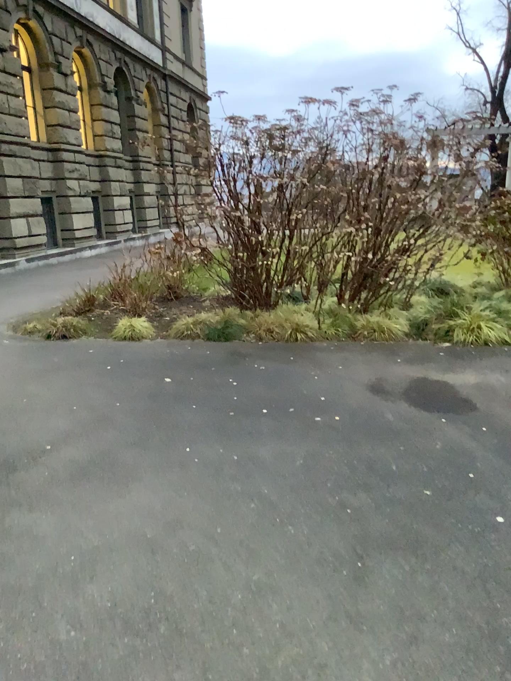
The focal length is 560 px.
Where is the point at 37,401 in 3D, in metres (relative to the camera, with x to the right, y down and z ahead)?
(-1.71, 0.54, 4.43)

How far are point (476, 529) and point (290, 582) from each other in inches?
39.6

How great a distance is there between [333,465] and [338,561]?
35.9 inches

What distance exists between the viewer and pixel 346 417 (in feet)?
13.4

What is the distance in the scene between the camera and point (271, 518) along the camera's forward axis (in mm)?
2805

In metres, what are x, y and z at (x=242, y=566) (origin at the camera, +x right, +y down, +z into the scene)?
(-0.05, 1.01, 2.44)

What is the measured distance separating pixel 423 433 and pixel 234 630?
2.14 metres

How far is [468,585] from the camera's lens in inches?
91.6

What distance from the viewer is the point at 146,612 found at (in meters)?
2.18

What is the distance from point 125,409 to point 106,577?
6.43ft

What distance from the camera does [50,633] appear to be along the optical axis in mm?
2076

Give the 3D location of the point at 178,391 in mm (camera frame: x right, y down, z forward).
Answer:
(-627, 479, 4648)

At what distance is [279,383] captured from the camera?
4824mm

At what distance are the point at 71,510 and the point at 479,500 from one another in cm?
213

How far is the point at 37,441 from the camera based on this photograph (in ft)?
12.2

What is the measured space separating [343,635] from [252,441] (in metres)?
1.72

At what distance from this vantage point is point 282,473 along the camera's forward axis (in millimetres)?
3266

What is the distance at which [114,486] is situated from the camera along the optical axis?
3127mm
